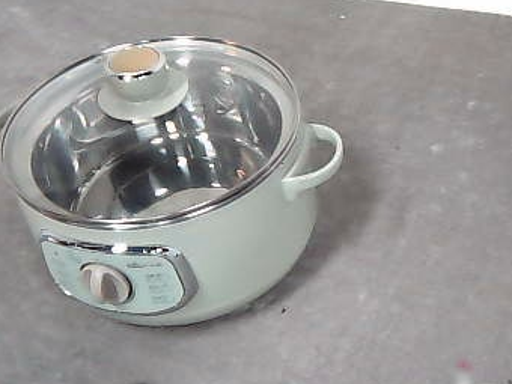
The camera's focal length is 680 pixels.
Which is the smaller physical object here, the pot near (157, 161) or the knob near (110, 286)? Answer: the knob
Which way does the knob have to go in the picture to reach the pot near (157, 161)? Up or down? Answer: up
